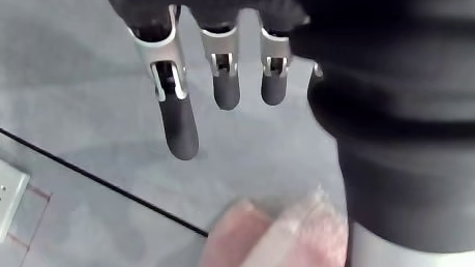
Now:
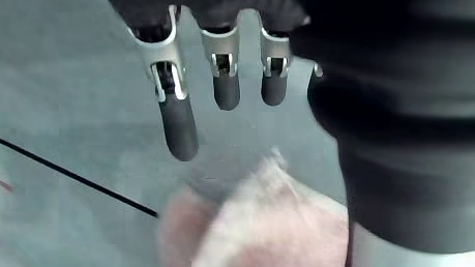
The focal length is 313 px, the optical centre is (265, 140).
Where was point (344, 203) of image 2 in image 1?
hidden
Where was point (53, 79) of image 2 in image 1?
[91, 94]
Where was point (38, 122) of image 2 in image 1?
[76, 135]
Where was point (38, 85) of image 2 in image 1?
[78, 100]
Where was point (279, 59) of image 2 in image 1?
on the gripper
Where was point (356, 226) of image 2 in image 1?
on the gripper
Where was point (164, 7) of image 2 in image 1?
on the gripper
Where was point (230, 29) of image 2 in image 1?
on the gripper
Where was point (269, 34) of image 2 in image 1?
on the gripper
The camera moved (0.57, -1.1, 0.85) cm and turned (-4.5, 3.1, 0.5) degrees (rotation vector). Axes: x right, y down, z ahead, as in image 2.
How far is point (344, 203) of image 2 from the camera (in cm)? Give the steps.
Match in image 1: hidden, so can't triangulate
Depth: about 21.1 cm
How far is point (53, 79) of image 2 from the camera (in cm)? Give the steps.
Match in image 1: (91, 94)
Lens distortion: small
Without the rotation = (91, 94) rotated by (4.5, -3.1, -0.5) degrees = (65, 68)
Parallax in x = 65 - 53 = 12 px
Pixels from centre = 65 - 265 = -200 px
Depth = (focal length * move right - pixels from centre * move ahead) / parallax = (313 * 0.57 - (-200) * 0.85) / 12 = (178.41 - (-170)) / 12 = 348.41 / 12 = 29.0 cm
